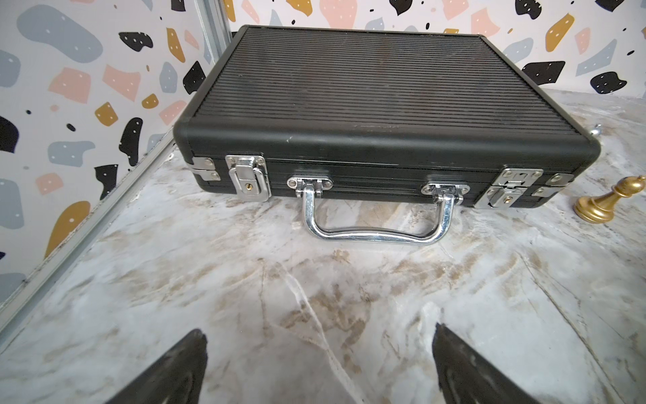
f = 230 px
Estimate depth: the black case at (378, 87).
19.2 cm
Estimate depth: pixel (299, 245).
17.7 cm
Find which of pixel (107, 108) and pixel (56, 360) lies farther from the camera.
Pixel (107, 108)
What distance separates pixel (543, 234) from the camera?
18.9 cm
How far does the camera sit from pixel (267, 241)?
17.8 cm
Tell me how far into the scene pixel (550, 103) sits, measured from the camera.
18.1 cm
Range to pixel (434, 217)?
19.2 cm
